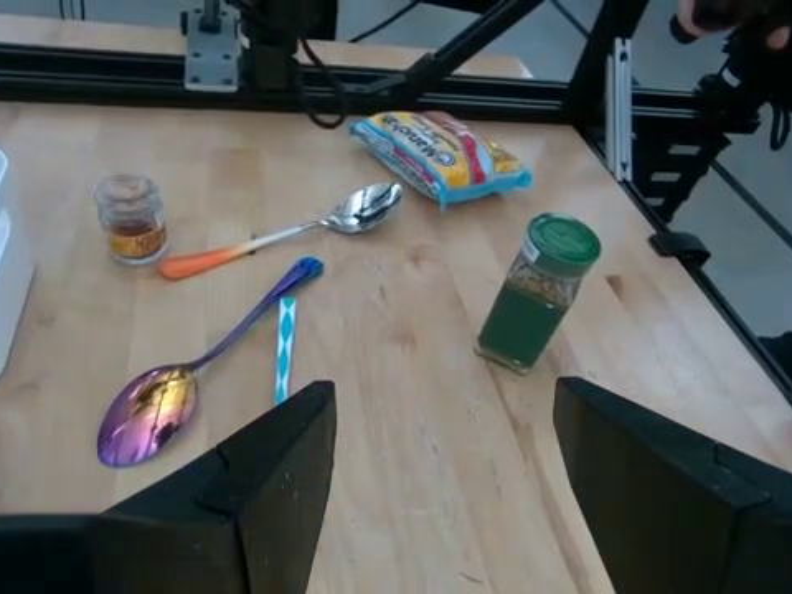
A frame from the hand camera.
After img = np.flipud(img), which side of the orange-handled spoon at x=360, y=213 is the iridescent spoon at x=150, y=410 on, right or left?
left
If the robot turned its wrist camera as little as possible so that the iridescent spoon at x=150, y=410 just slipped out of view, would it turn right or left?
right
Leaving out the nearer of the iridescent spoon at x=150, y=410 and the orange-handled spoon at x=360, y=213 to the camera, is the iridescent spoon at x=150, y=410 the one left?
no
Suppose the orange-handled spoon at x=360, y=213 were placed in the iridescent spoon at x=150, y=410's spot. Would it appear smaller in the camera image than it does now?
no
